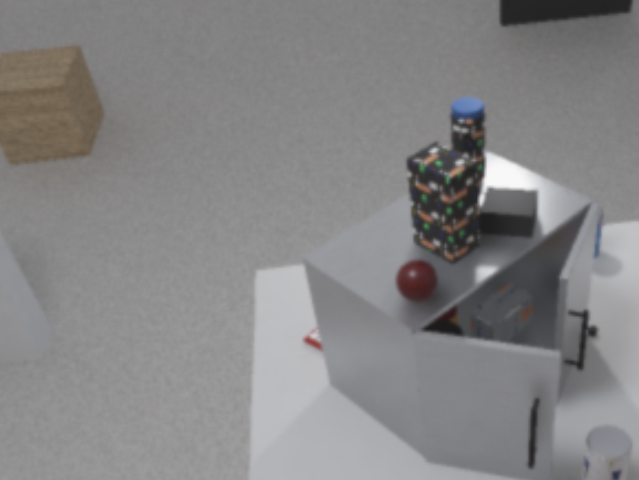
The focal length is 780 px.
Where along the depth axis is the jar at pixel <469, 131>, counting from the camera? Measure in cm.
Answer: 138
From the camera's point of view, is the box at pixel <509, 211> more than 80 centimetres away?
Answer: yes
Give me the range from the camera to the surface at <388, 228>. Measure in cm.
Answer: 138
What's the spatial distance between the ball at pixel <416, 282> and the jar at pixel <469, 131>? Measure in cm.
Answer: 35
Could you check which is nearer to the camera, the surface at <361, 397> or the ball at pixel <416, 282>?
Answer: ball at pixel <416, 282>
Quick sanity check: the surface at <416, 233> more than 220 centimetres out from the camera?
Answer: no
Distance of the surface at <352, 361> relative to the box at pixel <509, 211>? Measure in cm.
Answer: 39
